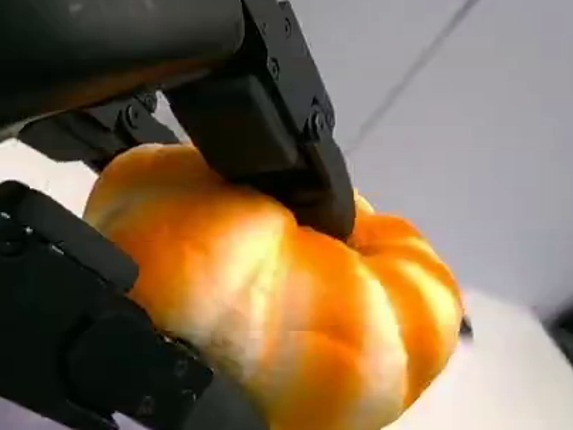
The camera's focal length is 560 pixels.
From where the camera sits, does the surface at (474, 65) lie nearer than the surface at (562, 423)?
Yes.
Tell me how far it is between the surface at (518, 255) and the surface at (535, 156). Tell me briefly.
Close to 10.8cm.
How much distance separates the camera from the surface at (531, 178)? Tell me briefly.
Around 49.6cm.
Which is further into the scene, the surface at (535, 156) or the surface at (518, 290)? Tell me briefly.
The more distant is the surface at (518, 290).
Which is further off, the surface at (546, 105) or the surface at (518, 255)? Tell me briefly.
It's the surface at (518, 255).
